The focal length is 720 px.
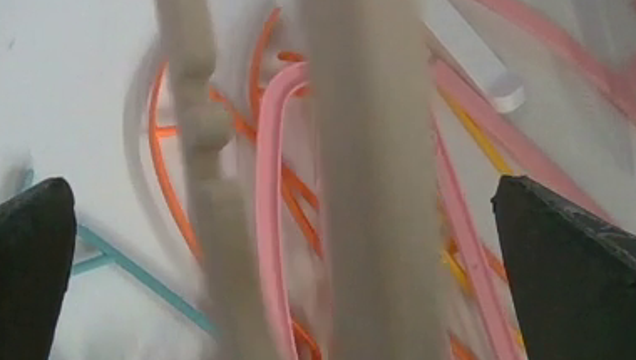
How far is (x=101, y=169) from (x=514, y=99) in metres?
0.304

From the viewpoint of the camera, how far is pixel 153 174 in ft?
1.552

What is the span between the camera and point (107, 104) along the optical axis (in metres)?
0.475

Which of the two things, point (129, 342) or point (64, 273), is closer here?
point (64, 273)

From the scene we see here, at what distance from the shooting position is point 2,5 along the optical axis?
1.541 feet

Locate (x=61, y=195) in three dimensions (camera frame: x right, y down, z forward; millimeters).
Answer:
(-51, 3, 142)

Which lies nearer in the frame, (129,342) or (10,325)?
(10,325)

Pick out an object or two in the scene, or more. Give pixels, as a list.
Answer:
- beige hanger (359,121)

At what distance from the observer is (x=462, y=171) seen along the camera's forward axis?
53.3cm

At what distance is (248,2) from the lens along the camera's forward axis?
0.518m

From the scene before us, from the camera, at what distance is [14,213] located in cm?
12.0

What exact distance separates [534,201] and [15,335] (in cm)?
9.1

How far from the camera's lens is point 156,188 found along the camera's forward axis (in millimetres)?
472

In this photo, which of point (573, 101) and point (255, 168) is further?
point (573, 101)

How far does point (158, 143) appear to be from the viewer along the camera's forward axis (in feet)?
1.538

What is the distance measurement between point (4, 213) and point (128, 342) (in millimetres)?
346

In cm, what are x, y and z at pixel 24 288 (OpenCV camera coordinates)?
(-4.9, 1.8, 12.1)

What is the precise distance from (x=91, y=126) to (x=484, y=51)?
0.969ft
